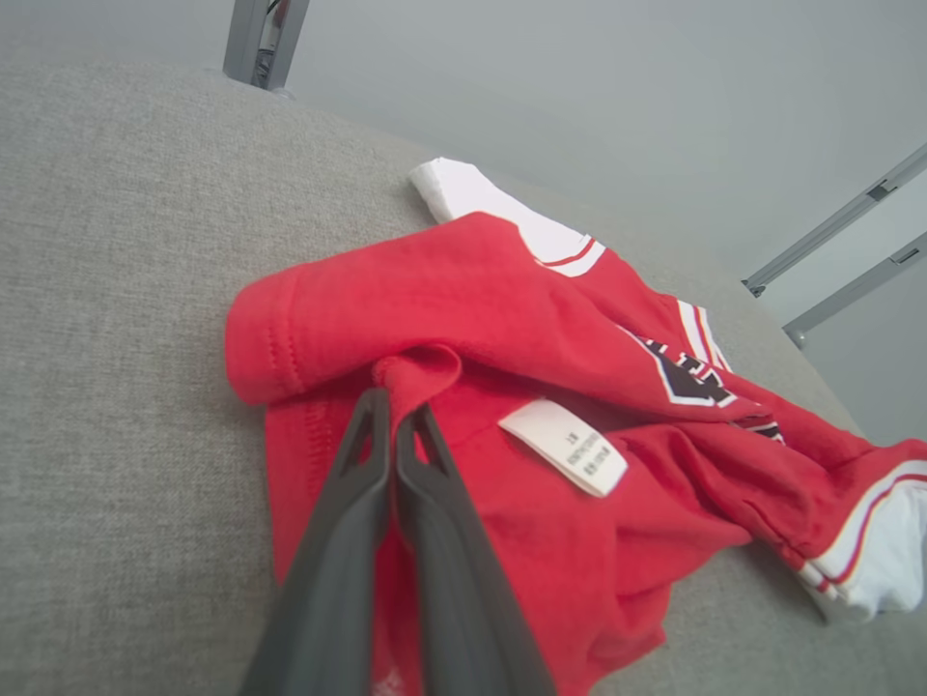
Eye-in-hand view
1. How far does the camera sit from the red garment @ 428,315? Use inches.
4.7 inches
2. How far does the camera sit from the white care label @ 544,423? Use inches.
5.1 inches
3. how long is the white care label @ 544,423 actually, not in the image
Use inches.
1.2 inches
